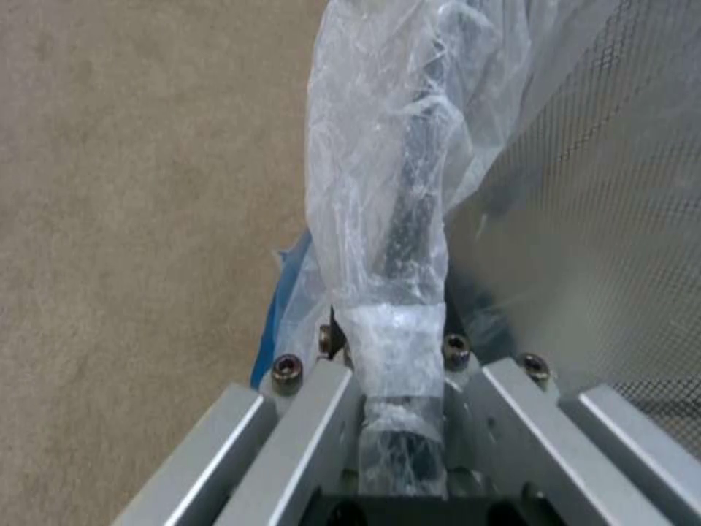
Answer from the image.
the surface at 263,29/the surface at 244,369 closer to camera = surface at 244,369
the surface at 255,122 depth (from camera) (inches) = 19.7
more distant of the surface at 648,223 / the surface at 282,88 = surface at 282,88
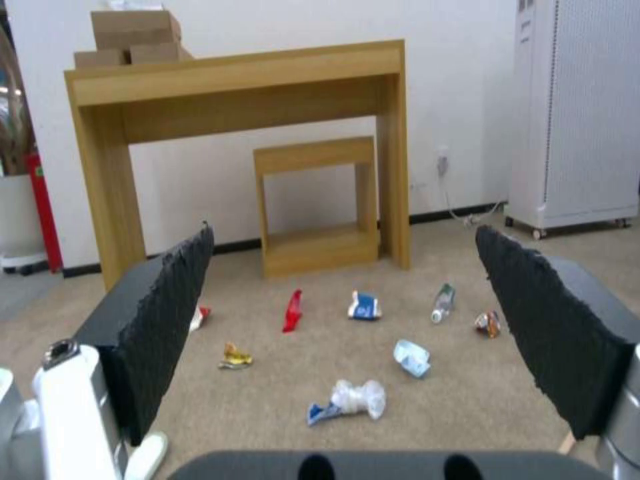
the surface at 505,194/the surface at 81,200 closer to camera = surface at 81,200
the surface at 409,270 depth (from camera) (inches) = 58.5
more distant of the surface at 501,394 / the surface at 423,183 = surface at 423,183
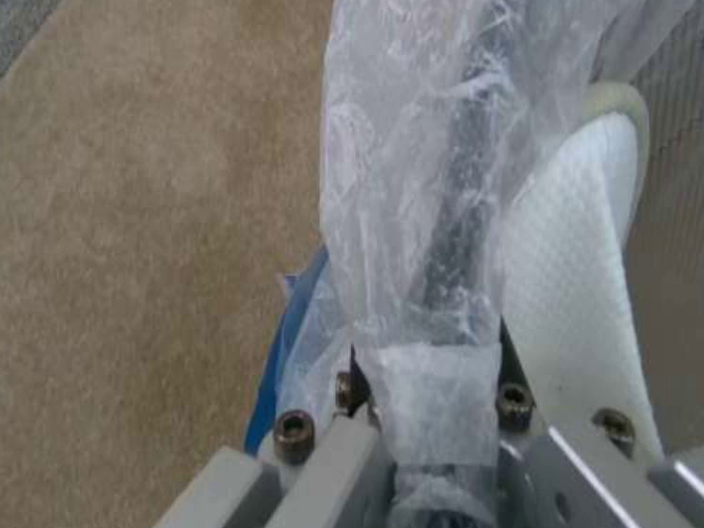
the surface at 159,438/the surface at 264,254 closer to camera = surface at 159,438
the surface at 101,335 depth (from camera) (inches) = 15.3
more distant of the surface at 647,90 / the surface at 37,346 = surface at 37,346
